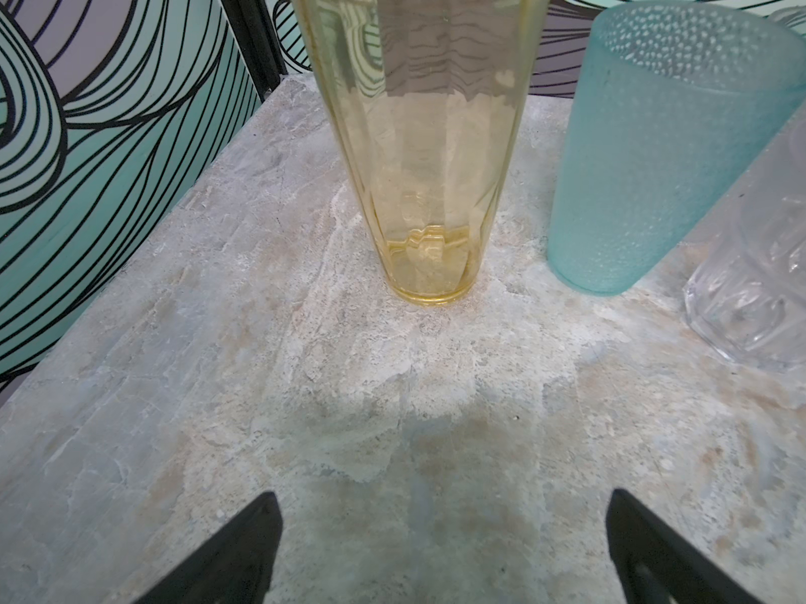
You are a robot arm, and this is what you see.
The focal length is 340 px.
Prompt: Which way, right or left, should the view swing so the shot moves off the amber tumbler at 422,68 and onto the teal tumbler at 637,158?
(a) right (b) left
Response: a

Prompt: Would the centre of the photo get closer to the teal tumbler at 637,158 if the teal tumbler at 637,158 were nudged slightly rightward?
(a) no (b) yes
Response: a

